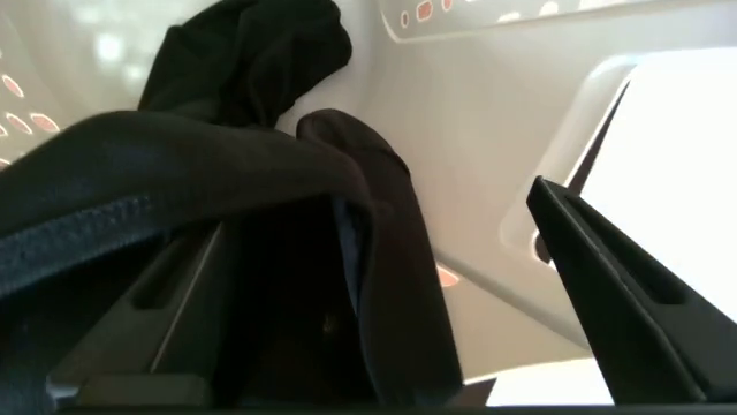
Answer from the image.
Estimate the distance between the camera and the spot at x=299, y=38. 38.4 cm
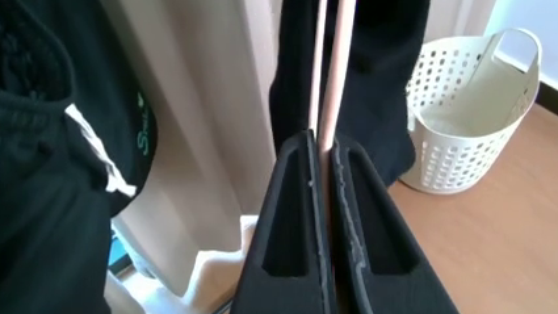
Estimate the distance between the camera and the spot at x=242, y=91. 88.4 cm
